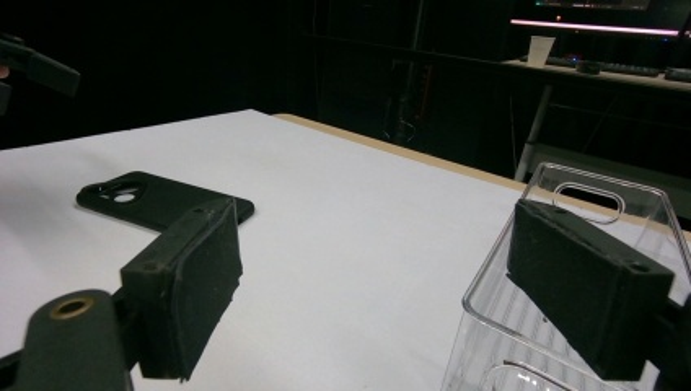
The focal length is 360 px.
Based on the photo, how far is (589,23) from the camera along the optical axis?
4.423ft

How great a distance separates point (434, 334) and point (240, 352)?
0.414 feet

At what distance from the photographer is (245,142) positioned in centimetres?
54.8

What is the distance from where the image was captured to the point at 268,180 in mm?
434

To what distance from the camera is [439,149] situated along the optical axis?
2030 millimetres

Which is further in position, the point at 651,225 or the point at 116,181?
the point at 116,181

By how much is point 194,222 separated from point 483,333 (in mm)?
132

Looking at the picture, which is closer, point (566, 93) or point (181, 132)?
point (181, 132)

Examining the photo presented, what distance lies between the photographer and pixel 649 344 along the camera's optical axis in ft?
0.215

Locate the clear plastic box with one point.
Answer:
(587, 202)

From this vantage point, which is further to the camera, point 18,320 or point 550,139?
point 550,139

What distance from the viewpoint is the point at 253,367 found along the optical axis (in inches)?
8.10

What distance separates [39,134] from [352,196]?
0.849 metres

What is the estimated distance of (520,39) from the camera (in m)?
1.483

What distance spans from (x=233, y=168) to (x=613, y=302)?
17.35 inches

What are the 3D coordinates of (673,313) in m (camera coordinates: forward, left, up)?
(0.063, -0.059, -0.021)

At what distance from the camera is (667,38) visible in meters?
1.226

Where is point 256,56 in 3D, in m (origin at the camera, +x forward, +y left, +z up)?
(1.435, 0.358, 0.563)
